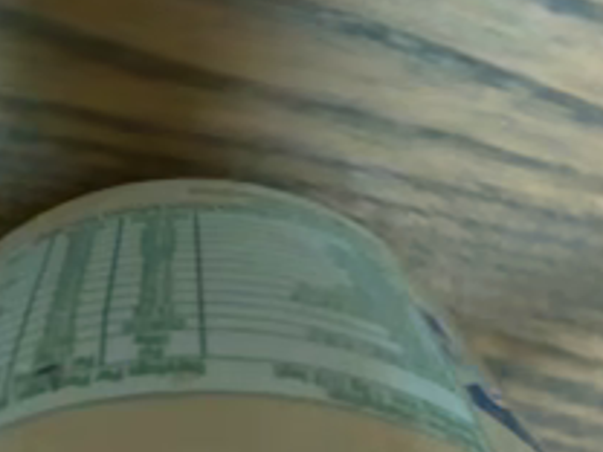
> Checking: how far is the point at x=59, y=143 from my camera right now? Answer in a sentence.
The range from the camera to the point at x=59, y=143 is 10.1 centimetres.
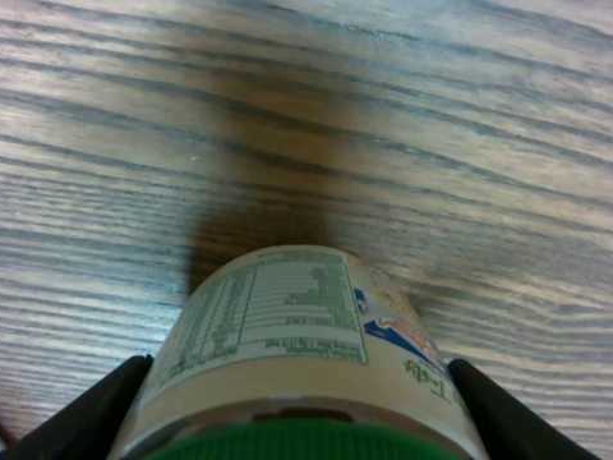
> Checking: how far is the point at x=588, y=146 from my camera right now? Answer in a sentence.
The range from the camera to the point at x=588, y=146 is 10.1 centimetres.
